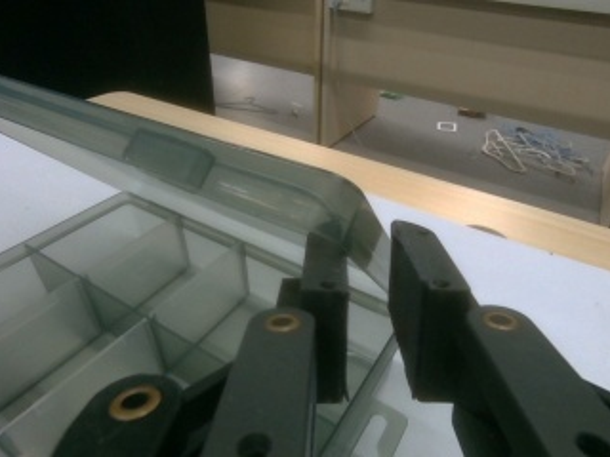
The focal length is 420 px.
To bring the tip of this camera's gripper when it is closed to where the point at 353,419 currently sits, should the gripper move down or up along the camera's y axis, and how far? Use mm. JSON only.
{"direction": "down", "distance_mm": 64}

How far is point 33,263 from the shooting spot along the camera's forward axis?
0.234 meters

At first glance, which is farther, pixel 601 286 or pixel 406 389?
pixel 601 286

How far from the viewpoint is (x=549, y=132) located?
80.78 inches

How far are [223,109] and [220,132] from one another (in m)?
1.853

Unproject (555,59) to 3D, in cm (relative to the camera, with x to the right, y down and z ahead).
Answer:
(78.0, -52.6, 123.3)

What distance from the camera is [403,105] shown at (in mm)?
2316

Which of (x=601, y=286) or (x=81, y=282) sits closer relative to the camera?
(x=81, y=282)

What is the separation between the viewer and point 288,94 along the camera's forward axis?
243.0cm

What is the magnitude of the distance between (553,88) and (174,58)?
3.956 feet

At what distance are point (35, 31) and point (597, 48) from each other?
1.488 meters

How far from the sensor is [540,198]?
156.8 centimetres

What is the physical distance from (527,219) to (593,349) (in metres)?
0.162

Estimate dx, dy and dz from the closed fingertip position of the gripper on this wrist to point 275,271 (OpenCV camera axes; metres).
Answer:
(-0.032, 0.017, 0.119)

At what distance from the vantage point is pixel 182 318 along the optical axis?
0.681 ft

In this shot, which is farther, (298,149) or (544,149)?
(544,149)

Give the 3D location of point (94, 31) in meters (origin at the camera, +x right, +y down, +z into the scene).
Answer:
(-0.538, -0.507, 1.092)

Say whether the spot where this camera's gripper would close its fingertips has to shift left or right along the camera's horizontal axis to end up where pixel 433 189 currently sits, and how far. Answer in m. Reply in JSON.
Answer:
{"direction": "right", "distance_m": 0.110}

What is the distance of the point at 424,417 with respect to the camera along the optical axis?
19.1 cm

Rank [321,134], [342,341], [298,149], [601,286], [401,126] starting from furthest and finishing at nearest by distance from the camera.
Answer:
[401,126]
[321,134]
[298,149]
[601,286]
[342,341]

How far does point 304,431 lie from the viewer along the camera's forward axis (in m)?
0.048

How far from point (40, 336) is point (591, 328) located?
29.7 cm

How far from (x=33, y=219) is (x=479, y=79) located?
1.427m

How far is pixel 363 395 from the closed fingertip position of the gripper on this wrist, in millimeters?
75

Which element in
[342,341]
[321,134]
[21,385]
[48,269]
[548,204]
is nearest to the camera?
[342,341]

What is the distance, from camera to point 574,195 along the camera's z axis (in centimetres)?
159.2

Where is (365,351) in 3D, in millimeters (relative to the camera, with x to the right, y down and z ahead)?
(31, 63, 212)
